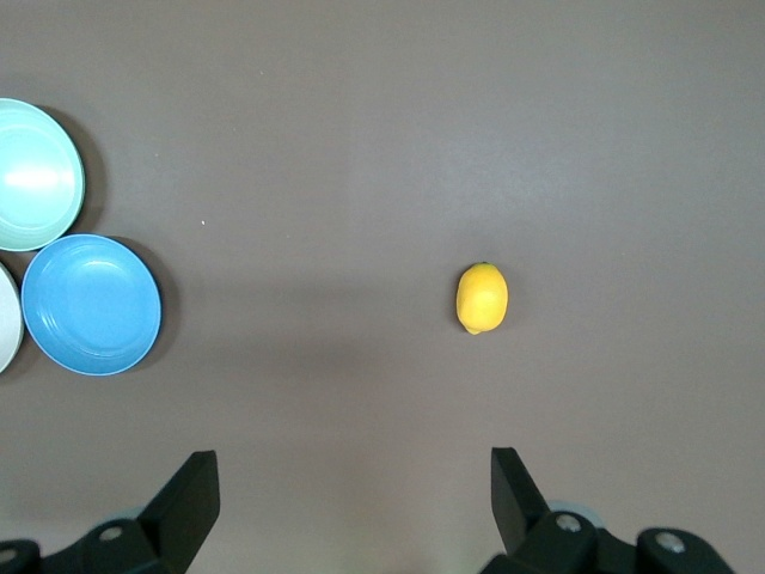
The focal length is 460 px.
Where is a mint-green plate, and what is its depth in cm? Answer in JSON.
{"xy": [41, 164], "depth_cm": 61.8}
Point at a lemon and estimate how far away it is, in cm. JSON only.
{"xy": [482, 292], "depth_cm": 56.2}
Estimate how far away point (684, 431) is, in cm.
62.9
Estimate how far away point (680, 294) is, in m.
0.602
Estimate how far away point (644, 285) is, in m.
0.603
